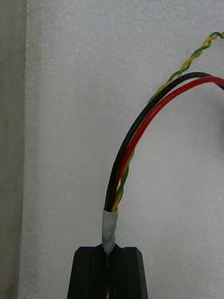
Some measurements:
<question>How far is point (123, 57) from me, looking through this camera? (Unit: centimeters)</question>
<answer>11.9 cm.</answer>
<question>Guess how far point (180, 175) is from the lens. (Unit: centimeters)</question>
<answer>Depth: 13.5 cm.</answer>
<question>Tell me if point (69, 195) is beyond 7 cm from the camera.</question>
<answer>yes</answer>
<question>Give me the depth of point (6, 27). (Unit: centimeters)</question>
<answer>Approximately 11.3 cm.</answer>
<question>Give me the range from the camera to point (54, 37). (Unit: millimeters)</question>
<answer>I'd say 121 mm.</answer>
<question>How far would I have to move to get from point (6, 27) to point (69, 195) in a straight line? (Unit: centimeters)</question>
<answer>Straight line: 8.4 cm.</answer>
